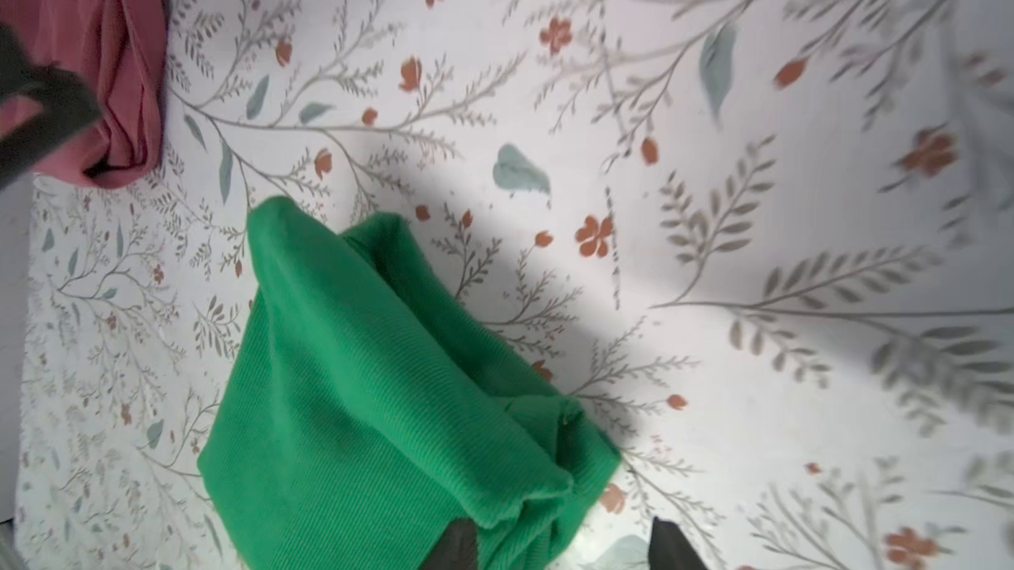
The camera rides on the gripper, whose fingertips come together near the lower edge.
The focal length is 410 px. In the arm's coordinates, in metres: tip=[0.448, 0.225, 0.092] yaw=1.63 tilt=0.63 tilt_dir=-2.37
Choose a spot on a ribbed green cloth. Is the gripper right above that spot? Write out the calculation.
Ribbed green cloth: pixel (389, 425)
Going straight down, the gripper lands at: (642, 446)
Offset right in the image ~ -0.075 m
Offset up in the image ~ 0.012 m
Image right, in the arm's axes = (cos(yaw), sin(yaw)) = (cos(1.63), sin(1.63)) = (-0.059, 0.998)
Image up, in the arm's axes = (-sin(yaw), cos(yaw)) = (-0.998, -0.059)
Move = offset right * image right + offset up * image up = -0.075 * (-0.059, 0.998) + 0.012 * (-0.998, -0.059) = (-0.008, -0.076) m
Goal = tip + move = (0.448, 0.225) + (-0.008, -0.076) = (0.440, 0.149) m
Distance to move = sqrt((-0.008)**2 + (-0.076)**2) = 0.076 m
Lined up (within 0.02 m)? 0.076 >= 0.02, so no
